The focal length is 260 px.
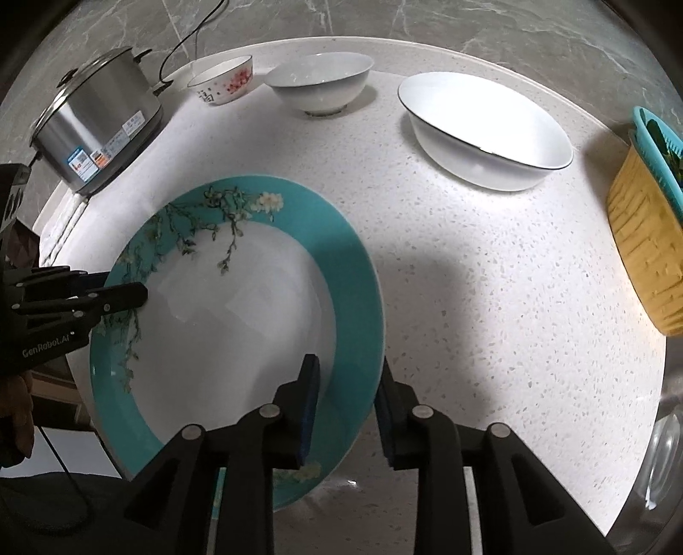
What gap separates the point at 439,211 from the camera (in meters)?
0.206

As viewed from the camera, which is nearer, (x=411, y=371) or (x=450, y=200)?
(x=411, y=371)

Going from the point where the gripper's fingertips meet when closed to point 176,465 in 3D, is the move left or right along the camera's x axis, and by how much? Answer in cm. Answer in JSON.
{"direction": "left", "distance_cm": 4.9}

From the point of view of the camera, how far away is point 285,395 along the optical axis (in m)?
0.090

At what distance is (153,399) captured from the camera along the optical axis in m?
0.155

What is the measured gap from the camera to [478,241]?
19.2 centimetres

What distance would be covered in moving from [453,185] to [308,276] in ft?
0.527

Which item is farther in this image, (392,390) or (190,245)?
(190,245)

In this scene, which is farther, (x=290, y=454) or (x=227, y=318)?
(x=227, y=318)

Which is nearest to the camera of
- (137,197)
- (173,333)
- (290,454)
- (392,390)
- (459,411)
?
(290,454)

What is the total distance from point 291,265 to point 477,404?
159mm

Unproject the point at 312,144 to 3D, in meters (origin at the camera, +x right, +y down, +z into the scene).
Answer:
(-0.032, -0.162, 0.252)

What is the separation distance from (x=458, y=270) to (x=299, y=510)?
211mm

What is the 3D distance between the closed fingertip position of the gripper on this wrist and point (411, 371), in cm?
5.8

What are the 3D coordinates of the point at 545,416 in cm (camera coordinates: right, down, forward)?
(15.1, 9.1, 13.5)

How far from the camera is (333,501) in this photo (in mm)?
135

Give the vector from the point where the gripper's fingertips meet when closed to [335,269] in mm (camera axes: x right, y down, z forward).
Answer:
(-5, -51, 26)

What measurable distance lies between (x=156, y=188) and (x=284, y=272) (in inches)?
10.50

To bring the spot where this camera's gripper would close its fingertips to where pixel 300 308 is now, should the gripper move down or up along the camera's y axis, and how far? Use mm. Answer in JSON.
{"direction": "up", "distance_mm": 27}

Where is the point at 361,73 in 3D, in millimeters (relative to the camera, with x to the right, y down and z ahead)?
(20, -223, 196)

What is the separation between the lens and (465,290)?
0.588 feet

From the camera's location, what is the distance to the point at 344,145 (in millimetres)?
247

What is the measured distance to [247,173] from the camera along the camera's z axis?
24.5 centimetres

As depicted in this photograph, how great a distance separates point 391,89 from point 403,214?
0.802 feet

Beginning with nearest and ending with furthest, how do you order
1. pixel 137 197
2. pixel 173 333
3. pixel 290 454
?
pixel 290 454 → pixel 173 333 → pixel 137 197

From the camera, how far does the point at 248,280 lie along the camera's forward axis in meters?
0.183

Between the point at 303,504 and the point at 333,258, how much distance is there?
6.60 inches
